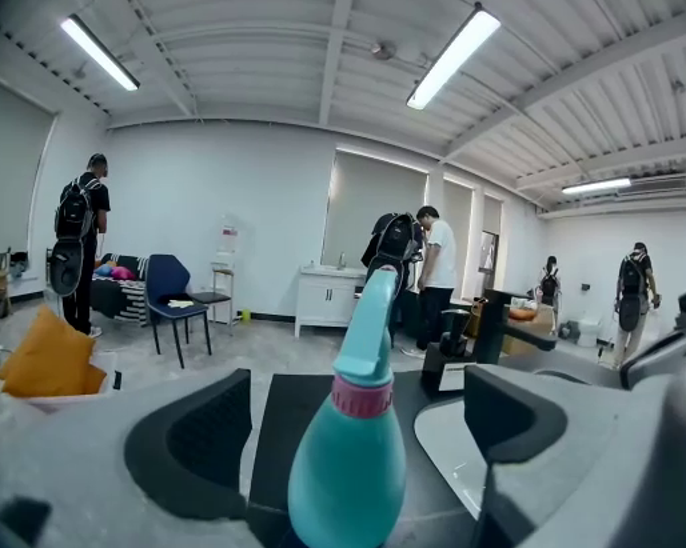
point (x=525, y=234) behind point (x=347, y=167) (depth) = 49cm
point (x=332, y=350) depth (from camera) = 200cm
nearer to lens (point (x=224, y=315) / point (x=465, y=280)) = Point (x=224, y=315)
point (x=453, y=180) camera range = 310cm
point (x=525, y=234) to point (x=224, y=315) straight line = 552cm
